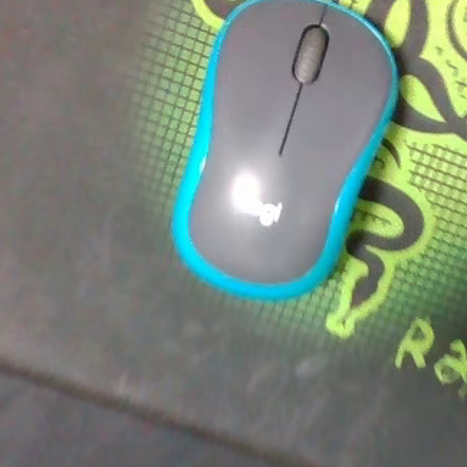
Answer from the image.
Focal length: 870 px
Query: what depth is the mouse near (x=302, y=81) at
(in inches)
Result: Somewhere near 9 in.
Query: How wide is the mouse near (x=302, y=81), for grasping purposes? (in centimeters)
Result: I'd say 5 cm.
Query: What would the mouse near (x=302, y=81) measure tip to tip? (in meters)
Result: 0.08 m or so.
